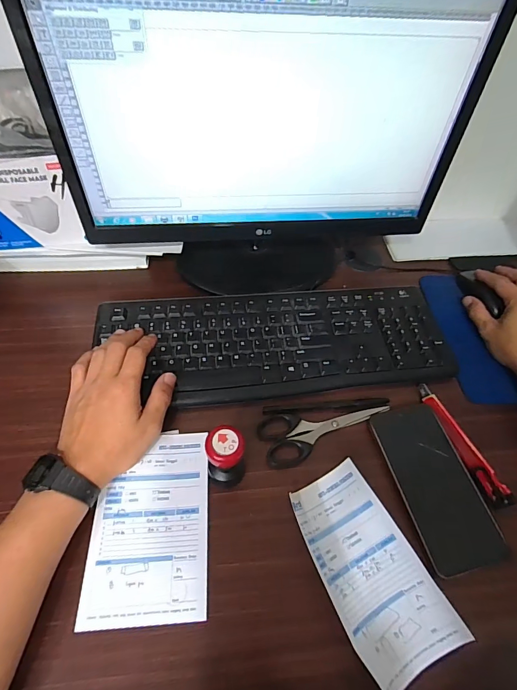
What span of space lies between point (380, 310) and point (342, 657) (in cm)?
37.1

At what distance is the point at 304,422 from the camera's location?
41.4 cm

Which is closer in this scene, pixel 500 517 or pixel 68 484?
pixel 68 484

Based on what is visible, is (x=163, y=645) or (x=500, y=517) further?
(x=500, y=517)

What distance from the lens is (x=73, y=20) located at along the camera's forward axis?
305 mm

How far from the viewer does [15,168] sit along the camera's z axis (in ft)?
1.337

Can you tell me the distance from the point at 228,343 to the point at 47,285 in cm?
29.4

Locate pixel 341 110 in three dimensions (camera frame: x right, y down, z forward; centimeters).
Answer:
(9.9, -28.1, 44.6)

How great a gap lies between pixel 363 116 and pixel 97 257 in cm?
38.8

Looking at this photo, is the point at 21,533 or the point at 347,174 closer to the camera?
the point at 21,533

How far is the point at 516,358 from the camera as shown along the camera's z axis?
0.452 m

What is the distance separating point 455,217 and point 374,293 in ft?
0.918

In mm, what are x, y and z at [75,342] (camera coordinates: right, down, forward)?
(-243, -4, 494)

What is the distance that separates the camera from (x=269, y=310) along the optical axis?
0.490 metres

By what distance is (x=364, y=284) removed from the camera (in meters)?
0.545

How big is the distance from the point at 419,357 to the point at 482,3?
1.127 ft

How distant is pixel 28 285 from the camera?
53.0 centimetres

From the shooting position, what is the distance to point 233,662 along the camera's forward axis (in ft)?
0.955

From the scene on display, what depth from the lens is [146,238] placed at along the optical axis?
491mm

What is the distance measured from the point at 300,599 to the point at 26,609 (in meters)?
0.214

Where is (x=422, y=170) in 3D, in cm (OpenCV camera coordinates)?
(19.5, -20.7, 44.2)
